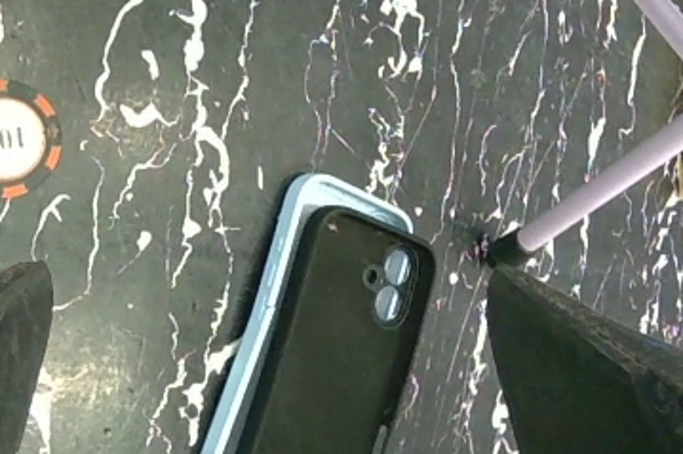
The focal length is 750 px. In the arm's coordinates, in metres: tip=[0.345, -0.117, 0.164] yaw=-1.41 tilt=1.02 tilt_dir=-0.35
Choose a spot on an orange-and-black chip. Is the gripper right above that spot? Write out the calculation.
Orange-and-black chip: pixel (0, 137)
Spot straight below the gripper: (19, 229)
Gap right in the image ~ -0.007 m
Gap up in the image ~ 0.032 m
Image right, in the arm's axes = (cos(yaw), sin(yaw)) = (cos(-1.41), sin(-1.41)) = (0.160, -0.987)
Image up, in the arm's axes = (-sin(yaw), cos(yaw)) = (0.987, 0.160)
Move = gap right * image right + gap up * image up = -0.007 * (0.160, -0.987) + 0.032 * (0.987, 0.160) = (0.030, 0.012) m
Target = tip + move = (0.345, -0.117) + (0.030, 0.012) = (0.375, -0.105) m
Distance to move = sqrt(0.030**2 + 0.012**2) = 0.032 m
Lined up (within 0.02 m)? 0.032 >= 0.02, so no
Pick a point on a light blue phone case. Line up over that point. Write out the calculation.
Light blue phone case: pixel (248, 378)
Spot straight below the gripper: (19, 229)
Gap right in the image ~ 0.094 m
Gap up in the image ~ -0.067 m
Image right, in the arm's axes = (cos(yaw), sin(yaw)) = (cos(-1.41), sin(-1.41)) = (0.160, -0.987)
Image up, in the arm's axes = (-sin(yaw), cos(yaw)) = (0.987, 0.160)
Move = gap right * image right + gap up * image up = 0.094 * (0.160, -0.987) + (-0.067) * (0.987, 0.160) = (-0.051, -0.103) m
Target = tip + move = (0.345, -0.117) + (-0.051, -0.103) = (0.294, -0.220) m
Distance to move = sqrt((-0.051)**2 + (-0.103)**2) = 0.115 m
Already lined up (within 0.02 m)? 0.115 >= 0.02, so no
